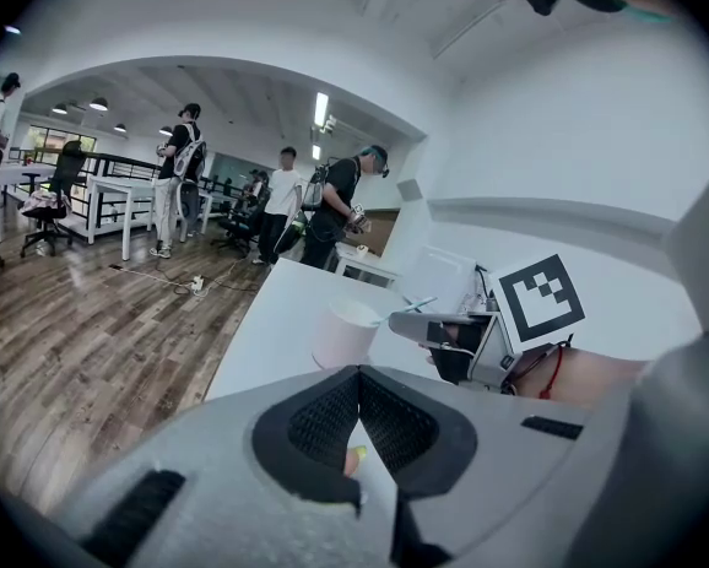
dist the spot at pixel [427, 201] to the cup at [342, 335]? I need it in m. Somewhere around 1.74 m.
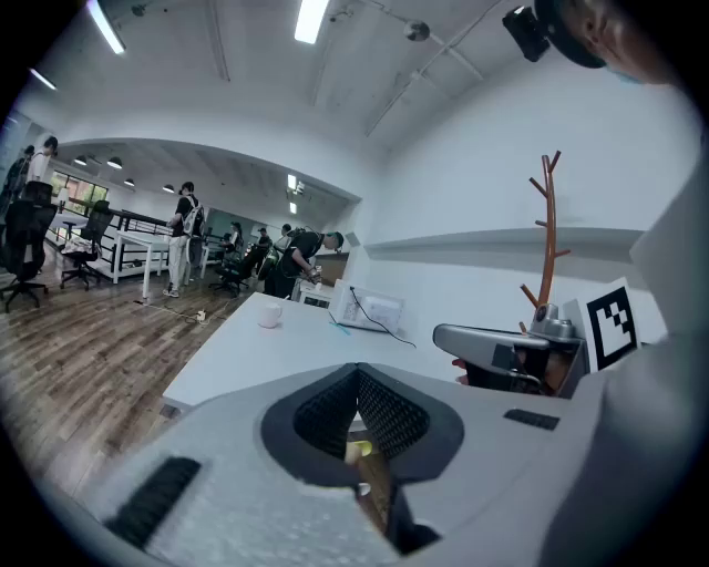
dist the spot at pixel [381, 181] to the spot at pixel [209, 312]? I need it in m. Somewhere around 3.08 m.
